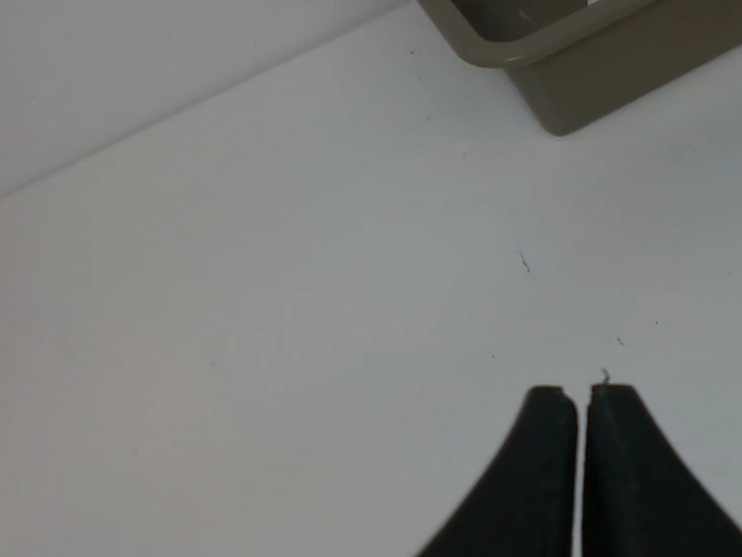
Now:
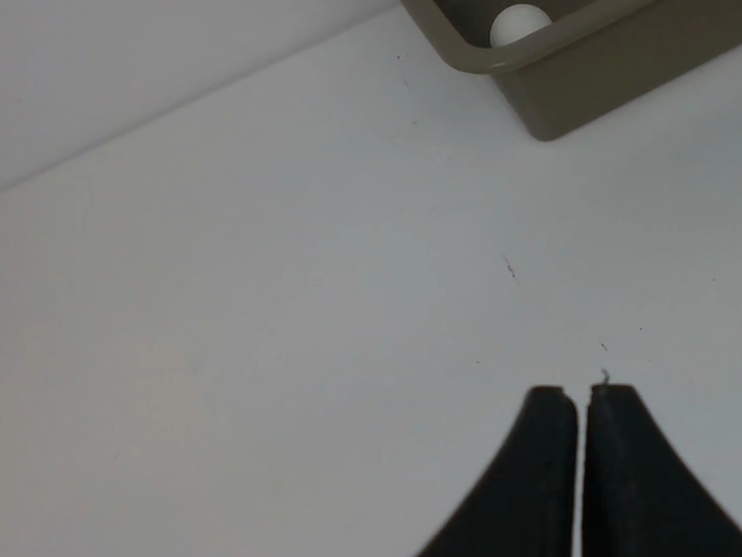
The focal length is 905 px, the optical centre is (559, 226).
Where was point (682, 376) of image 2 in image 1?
[698, 369]
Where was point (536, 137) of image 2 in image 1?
[550, 131]
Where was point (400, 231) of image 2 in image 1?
[415, 225]
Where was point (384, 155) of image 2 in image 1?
[399, 149]
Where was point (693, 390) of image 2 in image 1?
[710, 383]
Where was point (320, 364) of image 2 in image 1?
[338, 358]
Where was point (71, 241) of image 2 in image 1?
[90, 237]
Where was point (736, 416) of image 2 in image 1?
out of view
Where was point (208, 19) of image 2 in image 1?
[223, 15]
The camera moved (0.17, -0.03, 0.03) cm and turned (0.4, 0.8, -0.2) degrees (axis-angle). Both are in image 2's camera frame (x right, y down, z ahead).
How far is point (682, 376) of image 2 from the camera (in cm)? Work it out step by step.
Match in image 1: (698, 369)
Lens distortion: small
With the camera's turn undone = (698, 369) rotated by (-0.4, -0.8, 0.2) degrees = (685, 376)
Disparity in x = 685 − 682 = 3 px, too small to triangulate
Depth ≈ 39.9 cm
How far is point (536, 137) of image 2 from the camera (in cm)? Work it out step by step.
Match in image 1: (550, 131)
Lens distortion: small
With the camera's turn undone = (550, 131) rotated by (-0.4, -0.8, 0.2) degrees = (538, 137)
Disparity in x = 538 − 536 = 2 px, too small to triangulate
Depth ≈ 50.8 cm
